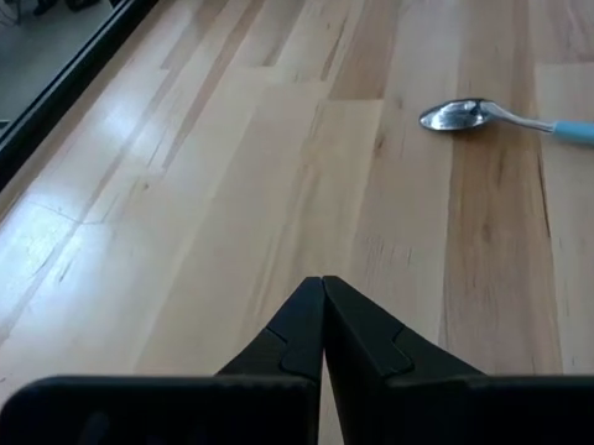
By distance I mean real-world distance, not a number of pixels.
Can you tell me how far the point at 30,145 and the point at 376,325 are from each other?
350 millimetres

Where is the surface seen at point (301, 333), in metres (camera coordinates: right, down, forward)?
(0.001, 0.020, 0.071)

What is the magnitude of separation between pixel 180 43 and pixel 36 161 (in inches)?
6.55

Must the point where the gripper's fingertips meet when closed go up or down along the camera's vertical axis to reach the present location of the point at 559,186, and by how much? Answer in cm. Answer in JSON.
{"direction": "up", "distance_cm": 3.8}

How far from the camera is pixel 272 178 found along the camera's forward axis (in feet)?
0.791

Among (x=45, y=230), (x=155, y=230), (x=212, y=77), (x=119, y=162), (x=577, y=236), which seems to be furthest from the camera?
(x=212, y=77)

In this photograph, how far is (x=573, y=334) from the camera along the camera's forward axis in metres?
0.155

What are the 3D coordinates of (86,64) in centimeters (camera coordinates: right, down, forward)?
(-19.9, -14.9, 37.2)

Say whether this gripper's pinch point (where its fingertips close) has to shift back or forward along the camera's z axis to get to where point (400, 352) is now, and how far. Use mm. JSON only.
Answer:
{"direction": "back", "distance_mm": 45}

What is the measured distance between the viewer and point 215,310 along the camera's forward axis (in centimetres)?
19.6

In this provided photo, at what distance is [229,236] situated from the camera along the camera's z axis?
0.222 metres

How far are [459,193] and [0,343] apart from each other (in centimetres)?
25.8

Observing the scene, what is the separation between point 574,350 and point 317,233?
119mm

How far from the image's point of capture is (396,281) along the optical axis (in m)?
0.185

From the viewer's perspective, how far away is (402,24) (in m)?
0.309

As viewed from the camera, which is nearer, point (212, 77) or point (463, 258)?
point (463, 258)

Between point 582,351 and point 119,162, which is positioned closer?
point 582,351

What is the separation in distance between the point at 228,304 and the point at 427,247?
0.100 meters

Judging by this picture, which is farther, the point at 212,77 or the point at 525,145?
the point at 212,77

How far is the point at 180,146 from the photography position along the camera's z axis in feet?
0.923

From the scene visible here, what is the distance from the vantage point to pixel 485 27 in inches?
11.14

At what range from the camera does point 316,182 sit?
23.2 cm

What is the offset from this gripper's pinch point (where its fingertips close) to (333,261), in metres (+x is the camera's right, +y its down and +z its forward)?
(0.010, -0.001, 0.089)

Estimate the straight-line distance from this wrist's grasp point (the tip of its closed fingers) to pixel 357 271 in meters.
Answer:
0.085

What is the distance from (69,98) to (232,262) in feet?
0.847

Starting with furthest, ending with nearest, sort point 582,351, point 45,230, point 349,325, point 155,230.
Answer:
1. point 45,230
2. point 155,230
3. point 582,351
4. point 349,325

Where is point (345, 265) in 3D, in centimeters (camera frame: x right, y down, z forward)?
(2.4, 2.1, 19.5)
